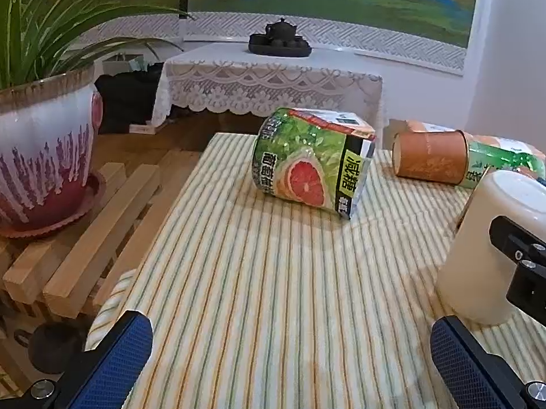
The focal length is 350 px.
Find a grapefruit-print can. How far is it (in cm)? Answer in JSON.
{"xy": [311, 156], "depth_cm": 29.4}
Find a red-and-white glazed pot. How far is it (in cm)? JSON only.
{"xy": [24, 141], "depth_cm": 21.9}
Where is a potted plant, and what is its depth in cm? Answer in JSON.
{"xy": [24, 99], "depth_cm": 20.7}
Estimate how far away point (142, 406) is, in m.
0.153
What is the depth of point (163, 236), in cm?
28.0
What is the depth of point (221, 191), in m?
0.353
